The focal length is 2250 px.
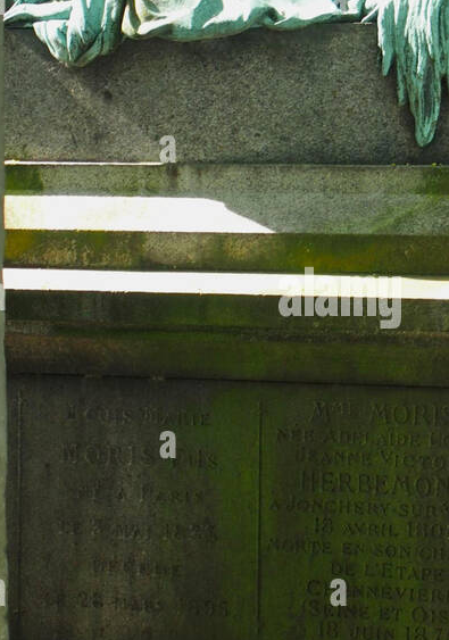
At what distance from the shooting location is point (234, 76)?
748cm

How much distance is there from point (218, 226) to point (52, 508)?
3.77 ft

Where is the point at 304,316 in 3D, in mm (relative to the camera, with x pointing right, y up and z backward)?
(250, 11, -7087)

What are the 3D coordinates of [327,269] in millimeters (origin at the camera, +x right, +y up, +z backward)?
(327, 158, -7124)

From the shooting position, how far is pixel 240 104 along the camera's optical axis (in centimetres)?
748

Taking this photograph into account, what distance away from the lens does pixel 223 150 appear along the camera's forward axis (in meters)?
7.51

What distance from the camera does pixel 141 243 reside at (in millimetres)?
7454

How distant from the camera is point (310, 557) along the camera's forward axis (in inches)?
285

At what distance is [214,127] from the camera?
7525 millimetres

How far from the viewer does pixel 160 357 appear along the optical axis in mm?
7449

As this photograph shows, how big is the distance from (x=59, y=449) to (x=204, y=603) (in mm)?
735

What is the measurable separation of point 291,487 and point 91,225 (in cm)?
112

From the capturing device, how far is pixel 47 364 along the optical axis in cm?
767

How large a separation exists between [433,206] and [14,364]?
1.61m

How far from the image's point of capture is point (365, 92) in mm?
7278

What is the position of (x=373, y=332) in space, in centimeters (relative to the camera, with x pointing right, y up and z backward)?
(46, -4, -700)

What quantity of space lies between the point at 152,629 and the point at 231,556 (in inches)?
15.1

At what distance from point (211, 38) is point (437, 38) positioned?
817 millimetres
